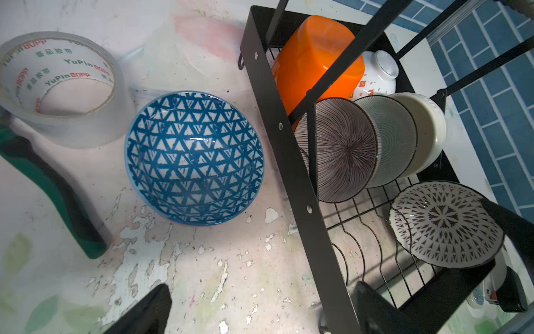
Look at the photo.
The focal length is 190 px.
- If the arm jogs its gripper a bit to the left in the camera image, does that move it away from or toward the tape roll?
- toward
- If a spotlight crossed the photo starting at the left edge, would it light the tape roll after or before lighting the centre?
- before
